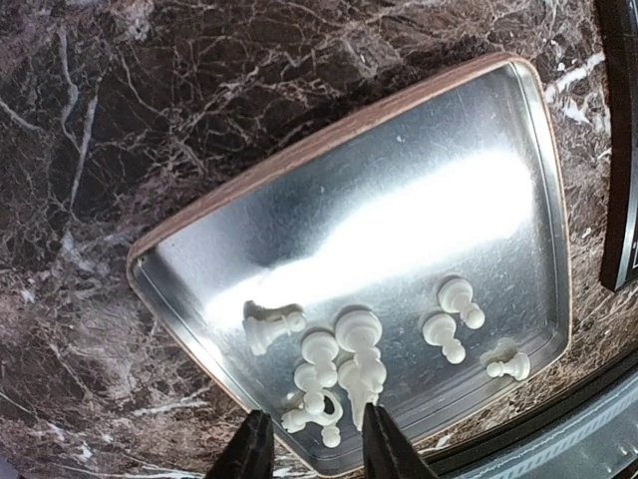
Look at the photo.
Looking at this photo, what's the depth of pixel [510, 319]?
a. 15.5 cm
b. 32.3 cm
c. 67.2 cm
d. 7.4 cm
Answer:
a
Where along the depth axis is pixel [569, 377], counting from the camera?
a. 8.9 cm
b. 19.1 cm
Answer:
b
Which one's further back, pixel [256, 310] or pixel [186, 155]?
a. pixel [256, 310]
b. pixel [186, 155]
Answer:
a
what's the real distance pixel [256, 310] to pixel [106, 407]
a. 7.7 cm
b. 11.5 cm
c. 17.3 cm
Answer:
b
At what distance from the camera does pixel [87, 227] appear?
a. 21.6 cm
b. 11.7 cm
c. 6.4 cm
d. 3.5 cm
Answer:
b
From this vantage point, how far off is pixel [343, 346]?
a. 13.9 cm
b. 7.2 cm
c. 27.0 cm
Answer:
a
